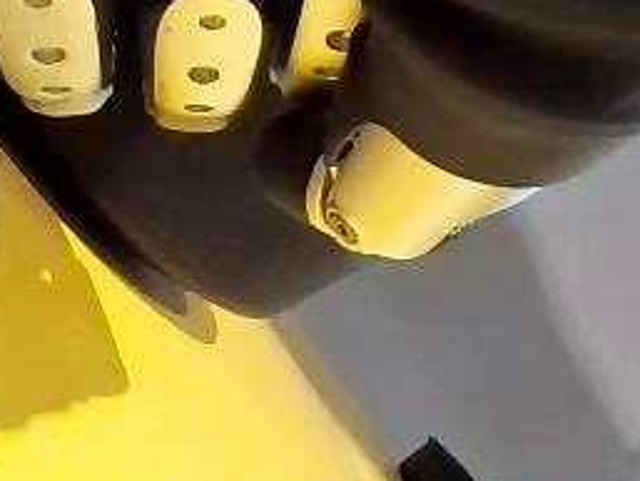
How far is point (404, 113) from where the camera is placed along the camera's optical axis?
3.25 inches

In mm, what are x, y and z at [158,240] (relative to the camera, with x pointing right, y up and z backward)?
(-32, 0, -146)

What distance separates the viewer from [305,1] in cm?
8.7

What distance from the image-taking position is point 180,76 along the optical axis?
0.093m

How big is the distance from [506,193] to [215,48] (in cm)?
4.0

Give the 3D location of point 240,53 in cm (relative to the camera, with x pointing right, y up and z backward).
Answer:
(-1.0, 2.4, -9.3)

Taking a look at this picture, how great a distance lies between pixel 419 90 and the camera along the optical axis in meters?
0.076

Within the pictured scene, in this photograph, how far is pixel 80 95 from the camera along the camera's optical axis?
0.306 feet

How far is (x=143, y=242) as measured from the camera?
144mm

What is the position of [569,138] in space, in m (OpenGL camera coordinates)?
(0.022, 0.009, -0.071)

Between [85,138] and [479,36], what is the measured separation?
0.092m

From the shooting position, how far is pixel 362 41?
83 millimetres

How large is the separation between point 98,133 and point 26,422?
70 millimetres

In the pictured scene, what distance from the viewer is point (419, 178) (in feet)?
0.293

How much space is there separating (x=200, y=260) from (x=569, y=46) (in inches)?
4.26

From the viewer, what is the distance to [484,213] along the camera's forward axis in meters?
0.098
